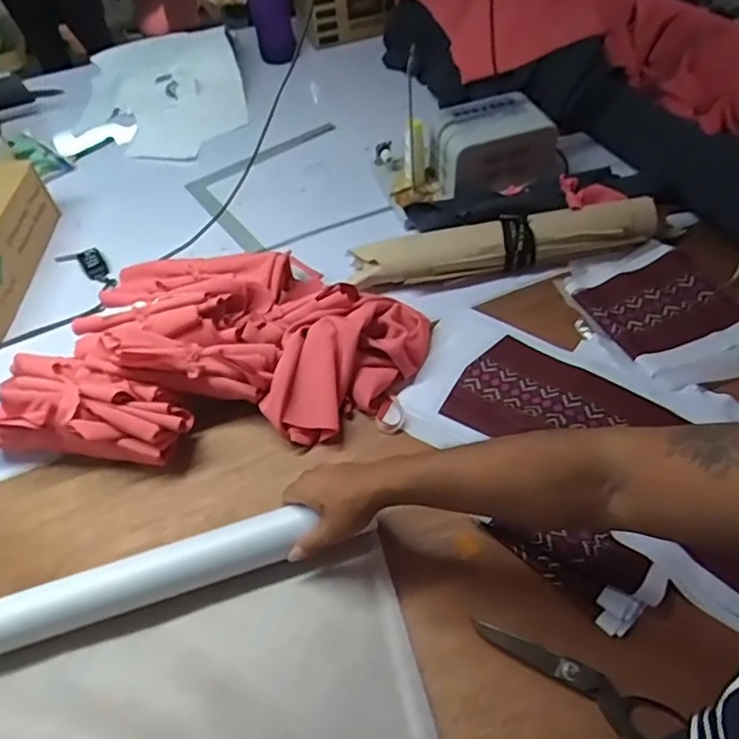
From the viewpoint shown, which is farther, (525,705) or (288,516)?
(288,516)

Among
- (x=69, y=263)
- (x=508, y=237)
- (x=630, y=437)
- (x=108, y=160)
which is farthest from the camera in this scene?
(x=108, y=160)

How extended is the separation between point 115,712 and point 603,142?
3.926 ft

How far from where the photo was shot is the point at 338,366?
2.478 feet

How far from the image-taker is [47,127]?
138.4 cm

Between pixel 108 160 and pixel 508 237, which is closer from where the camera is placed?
pixel 508 237

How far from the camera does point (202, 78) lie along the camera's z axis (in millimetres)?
1341

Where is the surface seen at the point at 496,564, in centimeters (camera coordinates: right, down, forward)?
(13.7, 21.1, 62.2)

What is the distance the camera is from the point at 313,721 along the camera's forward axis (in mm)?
546

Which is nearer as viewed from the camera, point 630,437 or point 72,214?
point 630,437

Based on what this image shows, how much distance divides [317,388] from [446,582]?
11.14 inches

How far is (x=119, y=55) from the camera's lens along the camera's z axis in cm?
142.1

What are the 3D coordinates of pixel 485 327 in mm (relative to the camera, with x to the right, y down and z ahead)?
(172, -62, 858)

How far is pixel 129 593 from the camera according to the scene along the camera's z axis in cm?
60.2

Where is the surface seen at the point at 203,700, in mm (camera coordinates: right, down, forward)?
(-162, 323, 562)

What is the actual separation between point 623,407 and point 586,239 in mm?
300

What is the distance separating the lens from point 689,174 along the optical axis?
945mm

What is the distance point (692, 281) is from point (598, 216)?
170mm

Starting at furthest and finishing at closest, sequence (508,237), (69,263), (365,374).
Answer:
1. (69,263)
2. (508,237)
3. (365,374)

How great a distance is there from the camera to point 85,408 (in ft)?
2.275

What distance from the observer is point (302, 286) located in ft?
3.024

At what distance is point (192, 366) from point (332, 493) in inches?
10.64

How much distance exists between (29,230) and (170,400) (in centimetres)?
52.1
